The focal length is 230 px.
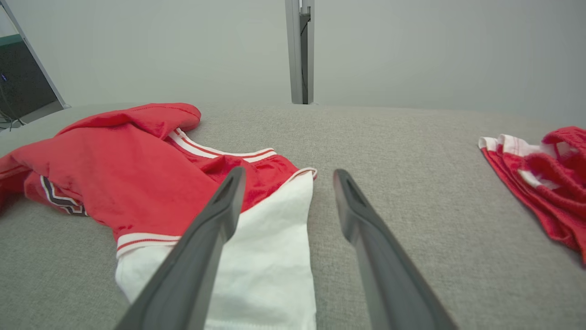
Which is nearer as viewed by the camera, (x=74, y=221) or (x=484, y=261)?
(x=484, y=261)

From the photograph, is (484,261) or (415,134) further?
(415,134)

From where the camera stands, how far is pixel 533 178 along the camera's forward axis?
0.626 feet

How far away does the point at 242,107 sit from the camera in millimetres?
403

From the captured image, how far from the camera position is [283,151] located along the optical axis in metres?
0.271

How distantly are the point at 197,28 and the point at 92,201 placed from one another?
0.638m

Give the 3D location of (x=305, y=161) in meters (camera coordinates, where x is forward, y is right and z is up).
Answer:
(0.252, 0.016, 0.002)

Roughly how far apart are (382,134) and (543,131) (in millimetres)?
234

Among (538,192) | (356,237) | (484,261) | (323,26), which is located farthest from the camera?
(323,26)

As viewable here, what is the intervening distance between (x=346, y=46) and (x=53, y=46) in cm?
101.6

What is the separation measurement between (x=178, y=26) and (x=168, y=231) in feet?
2.318

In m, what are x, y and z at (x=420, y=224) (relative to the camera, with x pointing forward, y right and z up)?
(0.180, 0.105, -0.050)

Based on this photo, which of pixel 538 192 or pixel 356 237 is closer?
pixel 356 237

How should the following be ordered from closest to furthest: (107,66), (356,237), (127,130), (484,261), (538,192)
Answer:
(356,237), (484,261), (538,192), (127,130), (107,66)

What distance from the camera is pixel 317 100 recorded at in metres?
0.706

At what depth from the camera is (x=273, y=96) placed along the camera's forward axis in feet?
2.361

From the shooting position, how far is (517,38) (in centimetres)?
50.3

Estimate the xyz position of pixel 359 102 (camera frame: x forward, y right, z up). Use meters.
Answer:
(0.686, 0.210, 0.183)

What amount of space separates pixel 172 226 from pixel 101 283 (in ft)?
0.217

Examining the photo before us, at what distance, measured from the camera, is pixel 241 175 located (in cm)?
9.9

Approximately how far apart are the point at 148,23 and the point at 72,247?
0.724m

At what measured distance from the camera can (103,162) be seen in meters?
0.210

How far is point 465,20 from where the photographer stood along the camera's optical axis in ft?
1.676
